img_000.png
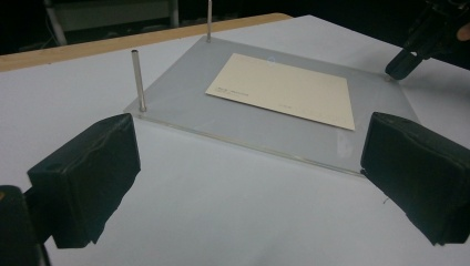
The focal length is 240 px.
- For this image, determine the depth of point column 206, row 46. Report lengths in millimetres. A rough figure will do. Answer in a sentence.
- It's 422 mm away.
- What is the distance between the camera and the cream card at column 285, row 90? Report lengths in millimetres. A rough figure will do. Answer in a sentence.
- It's about 334 mm away.
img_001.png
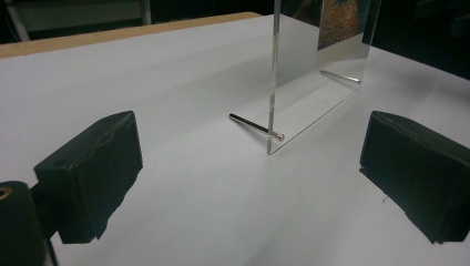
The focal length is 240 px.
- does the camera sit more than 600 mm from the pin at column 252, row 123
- no
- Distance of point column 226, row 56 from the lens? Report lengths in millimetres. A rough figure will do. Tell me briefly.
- Around 410 mm.
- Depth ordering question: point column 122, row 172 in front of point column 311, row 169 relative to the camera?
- yes
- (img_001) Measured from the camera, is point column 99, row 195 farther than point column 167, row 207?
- no
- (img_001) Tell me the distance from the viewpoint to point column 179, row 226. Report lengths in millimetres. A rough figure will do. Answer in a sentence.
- The camera is 169 mm from point column 179, row 226.
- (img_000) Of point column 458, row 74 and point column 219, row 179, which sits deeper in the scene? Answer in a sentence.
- Point column 458, row 74, it's more distant.
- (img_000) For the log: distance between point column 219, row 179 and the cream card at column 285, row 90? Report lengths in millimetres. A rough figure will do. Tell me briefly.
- ~182 mm
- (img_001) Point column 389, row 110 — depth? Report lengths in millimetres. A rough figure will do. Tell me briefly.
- Roughly 346 mm.
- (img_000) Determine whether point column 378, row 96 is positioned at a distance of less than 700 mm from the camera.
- yes
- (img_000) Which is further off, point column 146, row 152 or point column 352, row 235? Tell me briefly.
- Point column 146, row 152.
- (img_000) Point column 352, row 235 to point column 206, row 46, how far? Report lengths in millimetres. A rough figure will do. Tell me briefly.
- approx 361 mm
